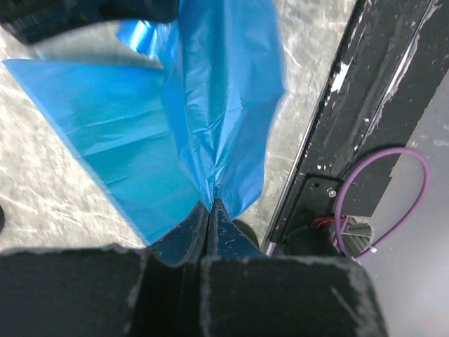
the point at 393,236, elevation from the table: 0 mm
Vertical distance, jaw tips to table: 173 mm
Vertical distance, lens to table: 296 mm
